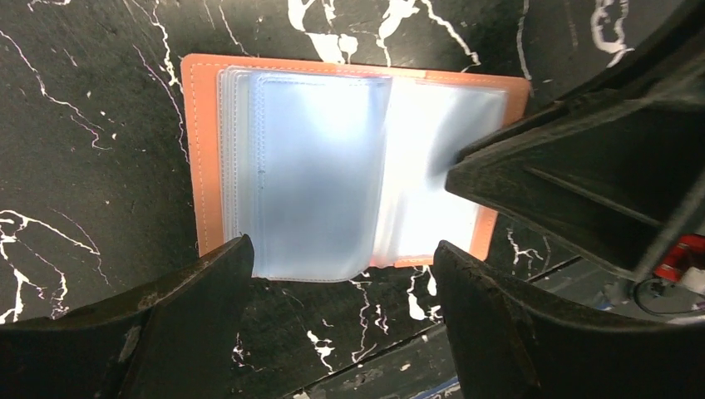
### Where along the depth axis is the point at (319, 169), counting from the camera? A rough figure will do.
Around 16 centimetres.

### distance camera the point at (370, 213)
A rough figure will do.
I'd say 18 centimetres.

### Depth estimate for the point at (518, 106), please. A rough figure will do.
The camera is 18 centimetres from the point at (518, 106).

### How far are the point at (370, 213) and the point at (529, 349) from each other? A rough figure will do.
11 centimetres or so.

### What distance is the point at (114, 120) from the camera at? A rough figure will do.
Maybe 14 centimetres.

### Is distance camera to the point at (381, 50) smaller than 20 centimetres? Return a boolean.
true

